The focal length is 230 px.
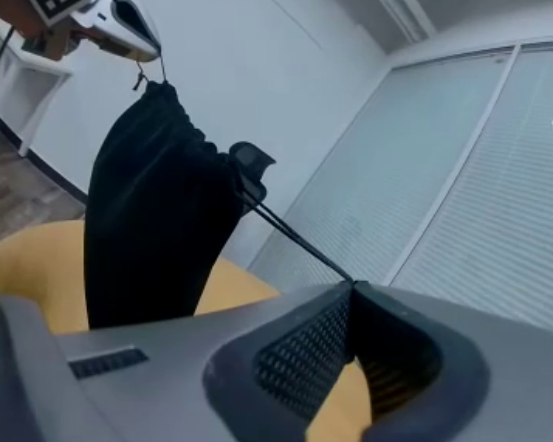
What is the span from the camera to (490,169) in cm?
58.5

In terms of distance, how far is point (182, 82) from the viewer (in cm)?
151.0

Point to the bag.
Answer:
(151,216)

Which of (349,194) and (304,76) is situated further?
(304,76)

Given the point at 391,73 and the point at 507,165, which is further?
the point at 391,73

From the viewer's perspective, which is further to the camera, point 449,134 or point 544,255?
point 449,134

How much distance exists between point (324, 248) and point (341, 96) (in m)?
1.251

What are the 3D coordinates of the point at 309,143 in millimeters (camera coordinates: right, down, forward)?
(233, -595, 1749)

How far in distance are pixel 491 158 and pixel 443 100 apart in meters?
0.533

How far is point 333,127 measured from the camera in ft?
5.684

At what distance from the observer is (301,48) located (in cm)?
152.3

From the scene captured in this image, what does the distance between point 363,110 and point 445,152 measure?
38.77 inches

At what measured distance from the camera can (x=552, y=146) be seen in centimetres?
38.5

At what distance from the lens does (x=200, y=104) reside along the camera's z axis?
1581 millimetres

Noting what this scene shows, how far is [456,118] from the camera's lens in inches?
31.01

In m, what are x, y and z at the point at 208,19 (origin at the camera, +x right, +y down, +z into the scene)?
(-0.607, -1.377, 1.365)

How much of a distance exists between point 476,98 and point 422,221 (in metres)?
0.677

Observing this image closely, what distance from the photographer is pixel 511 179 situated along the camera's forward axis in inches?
19.88
